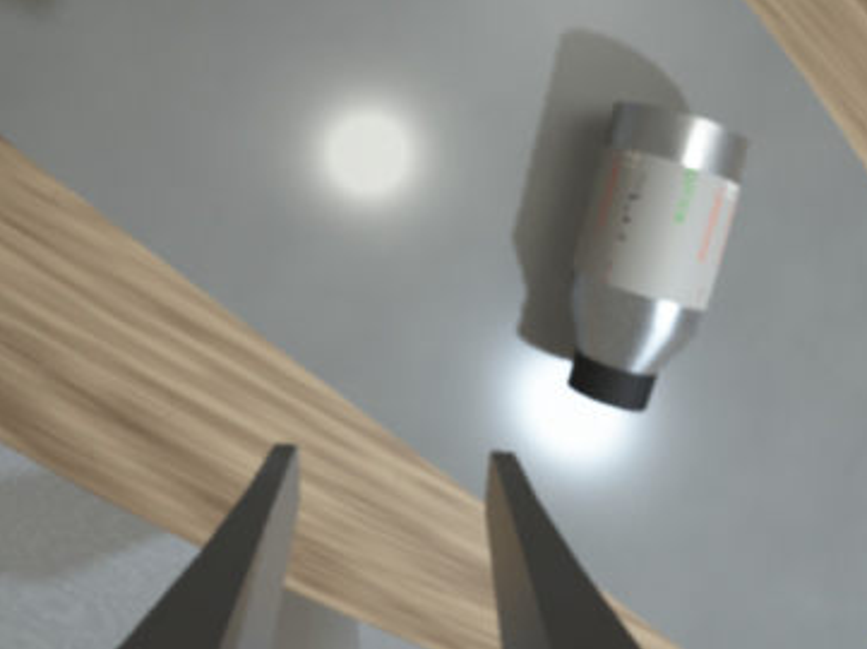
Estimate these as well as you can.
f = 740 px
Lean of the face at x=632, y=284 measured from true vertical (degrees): 56
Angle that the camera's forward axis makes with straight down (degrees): 19
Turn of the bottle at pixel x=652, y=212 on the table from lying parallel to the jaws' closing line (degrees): 79
